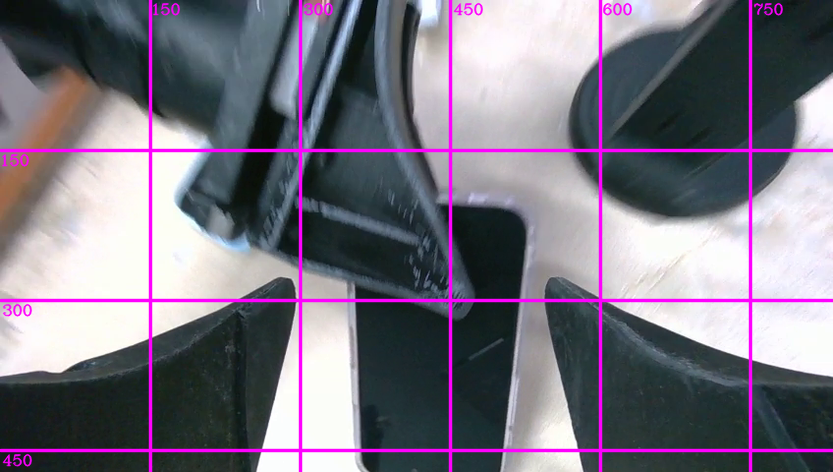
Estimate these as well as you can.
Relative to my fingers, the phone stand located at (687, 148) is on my right.
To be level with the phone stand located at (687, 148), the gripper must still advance 1.3 cm.
